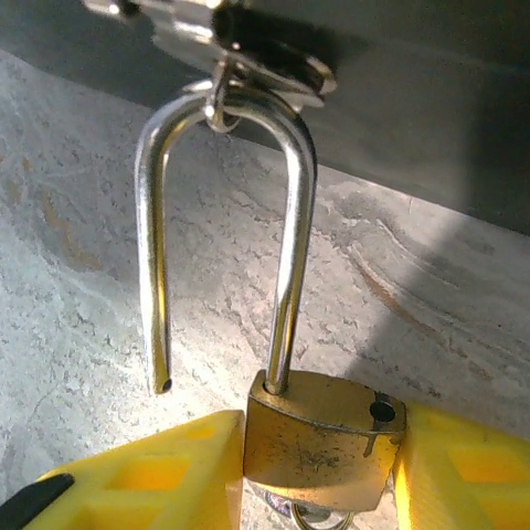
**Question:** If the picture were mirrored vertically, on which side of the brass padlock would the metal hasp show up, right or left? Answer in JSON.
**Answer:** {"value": "left"}

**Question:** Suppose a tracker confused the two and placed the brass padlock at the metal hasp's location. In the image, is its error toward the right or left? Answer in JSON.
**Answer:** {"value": "left"}

